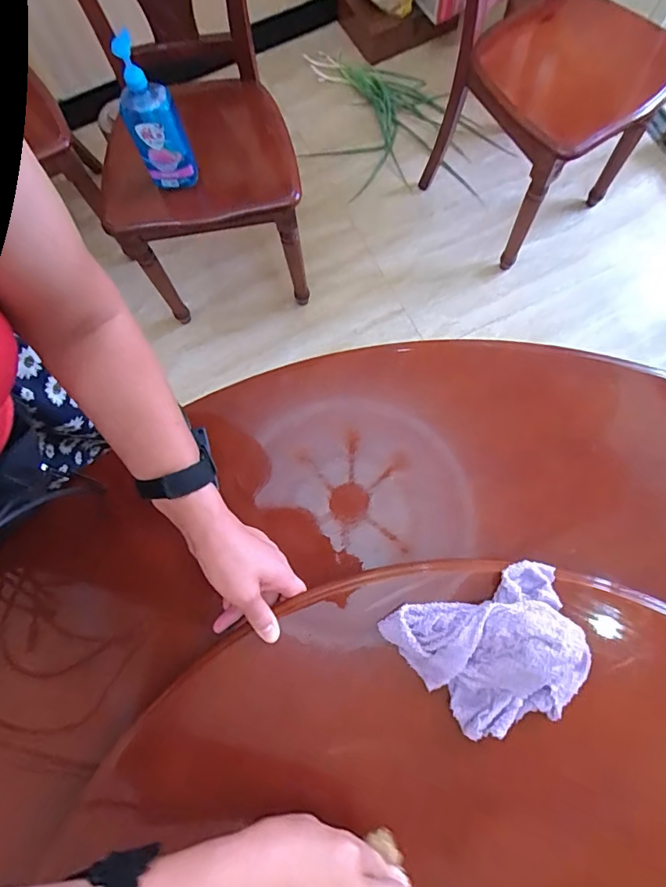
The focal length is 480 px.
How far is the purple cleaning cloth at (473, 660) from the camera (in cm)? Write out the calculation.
Opposite edges: (380, 633), (554, 569)
Physical span ≈ 16.7 cm
Apparent span = √((554 − 380)² + (633 − 569)²) = 185 px
Depth = focal length × physical span ÷ apparent span = 480 × 16.7 ÷ 185 = 43.3 cm
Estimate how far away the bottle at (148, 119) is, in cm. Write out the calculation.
Opposite edges: (113, 37), (186, 188)
Physical span ≈ 32.4 cm
Apparent span = √((186 − 113)² + (188 − 37)²) = 168 px
Depth = focal length × physical span ÷ apparent span = 480 × 32.4 ÷ 168 = 92.6 cm
